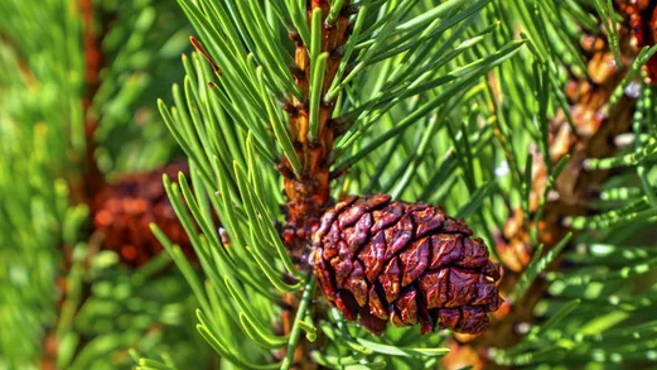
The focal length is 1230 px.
Determine the additional camera distance of the surface at (275, 316) over the surface at (264, 39). In centimetres, please.
Answer:
5.1 cm.
How far is the surface at (290, 167) located from the small pine cone @ (404, 265) (centimetres)?
Answer:
3.9 cm.
Work out how far the small pine cone @ (404, 265) is from the camera's viewpoint. In centimetres, please.
Answer:
26.7 cm.
I'd like the distance from the camera to the surface at (290, 167). In centimetres, please.
Answer:
28.5 cm.
Looking at this photo, what's the depth of the surface at (199, 77) (centimetres)?
Answer:
28.5 cm.
